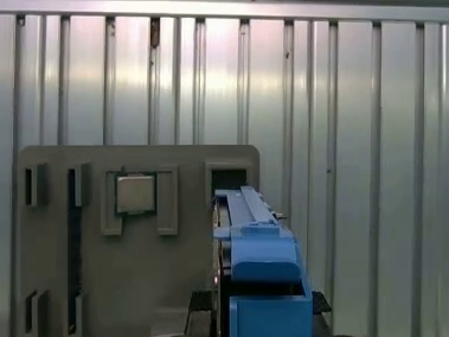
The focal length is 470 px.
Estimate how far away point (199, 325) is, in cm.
12.8
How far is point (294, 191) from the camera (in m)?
0.42
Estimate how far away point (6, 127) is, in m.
0.41
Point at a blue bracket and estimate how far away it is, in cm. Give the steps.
Location: (269, 324)
Edge pixels: (230, 299), (310, 292)
Size in pixels = sqrt((310 - 230)^2 + (299 - 292)^2) = 80 px
Physical size ≈ 2.1 cm
Distance from the camera = focal length * physical size / size in pixels = 470 * 2.1 / 80 = 12.3 cm
